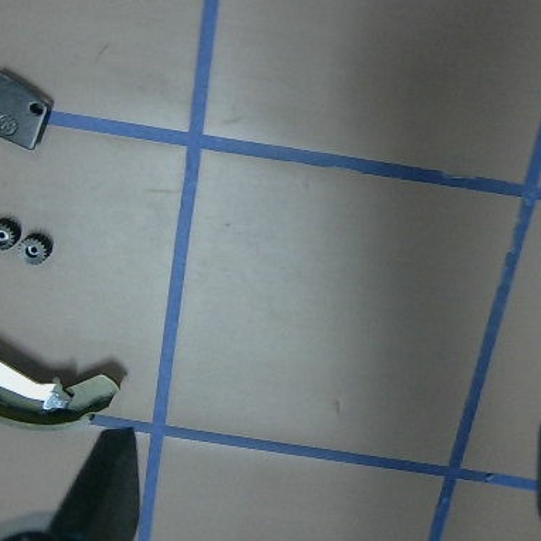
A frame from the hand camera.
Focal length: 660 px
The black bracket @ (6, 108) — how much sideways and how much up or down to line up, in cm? left by 20.5 / up by 8.9
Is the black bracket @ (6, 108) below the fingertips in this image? No
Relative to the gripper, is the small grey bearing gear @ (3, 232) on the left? Yes
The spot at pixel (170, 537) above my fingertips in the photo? No
